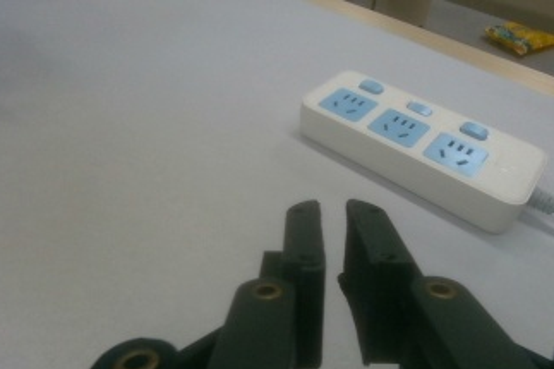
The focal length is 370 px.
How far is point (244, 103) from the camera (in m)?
0.32
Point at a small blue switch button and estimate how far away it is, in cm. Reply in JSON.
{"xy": [472, 129], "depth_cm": 25.8}
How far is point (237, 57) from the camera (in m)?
0.38
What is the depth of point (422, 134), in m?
0.25
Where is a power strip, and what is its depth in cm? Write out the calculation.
Location: (467, 167)
Edge pixels: (314, 90), (529, 197)
Span in the image = sqrt((529 - 314)^2 + (197 - 90)^2) = 240 px
Real span ≈ 16.4 cm
Depth = focal length * real span / span in the image = 370 * 16.4 / 240 = 25.3 cm
